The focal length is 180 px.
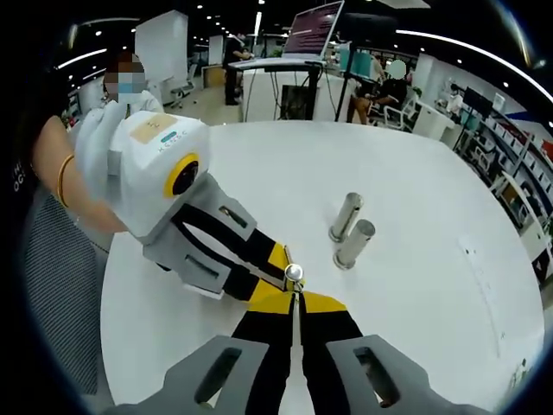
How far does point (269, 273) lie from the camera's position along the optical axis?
0.152 m

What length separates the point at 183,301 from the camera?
149mm

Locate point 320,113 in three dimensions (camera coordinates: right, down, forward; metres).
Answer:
(0.341, -1.050, 1.760)

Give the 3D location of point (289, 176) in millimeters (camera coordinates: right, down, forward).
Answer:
(2, -55, 293)

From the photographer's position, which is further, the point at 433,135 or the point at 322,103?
the point at 433,135

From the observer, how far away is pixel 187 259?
10.9 cm

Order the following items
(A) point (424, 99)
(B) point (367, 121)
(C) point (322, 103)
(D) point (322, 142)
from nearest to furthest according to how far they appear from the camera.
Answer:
1. (D) point (322, 142)
2. (C) point (322, 103)
3. (B) point (367, 121)
4. (A) point (424, 99)

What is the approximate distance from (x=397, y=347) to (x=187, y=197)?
24.7 cm

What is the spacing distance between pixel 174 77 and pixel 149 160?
3.926 m

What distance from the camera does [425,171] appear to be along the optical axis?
1.230 ft

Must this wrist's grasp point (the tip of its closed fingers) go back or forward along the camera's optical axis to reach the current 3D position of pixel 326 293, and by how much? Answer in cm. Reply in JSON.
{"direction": "forward", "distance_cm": 4.7}

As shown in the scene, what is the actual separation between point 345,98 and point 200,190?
2072mm

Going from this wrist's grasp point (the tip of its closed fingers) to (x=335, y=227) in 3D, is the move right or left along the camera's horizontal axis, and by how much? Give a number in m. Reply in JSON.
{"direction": "right", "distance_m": 0.052}

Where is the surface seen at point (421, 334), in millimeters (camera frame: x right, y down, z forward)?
(156, 145, 134)

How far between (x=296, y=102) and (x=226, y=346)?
2.278 metres

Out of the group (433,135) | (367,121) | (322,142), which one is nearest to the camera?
(322,142)

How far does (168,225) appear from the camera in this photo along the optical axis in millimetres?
107

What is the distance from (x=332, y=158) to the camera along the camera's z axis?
345mm

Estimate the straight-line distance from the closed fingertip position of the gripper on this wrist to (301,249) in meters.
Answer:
0.083

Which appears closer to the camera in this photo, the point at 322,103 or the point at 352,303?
the point at 352,303

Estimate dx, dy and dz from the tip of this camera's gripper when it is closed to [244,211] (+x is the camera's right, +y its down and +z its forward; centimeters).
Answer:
(-4.1, -6.1, 2.5)

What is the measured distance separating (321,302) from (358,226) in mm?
84

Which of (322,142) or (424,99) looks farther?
(424,99)

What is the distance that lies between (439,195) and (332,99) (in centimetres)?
169.5

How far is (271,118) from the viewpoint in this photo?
1.743 m

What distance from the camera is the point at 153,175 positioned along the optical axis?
0.062 metres

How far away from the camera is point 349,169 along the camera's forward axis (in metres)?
0.326
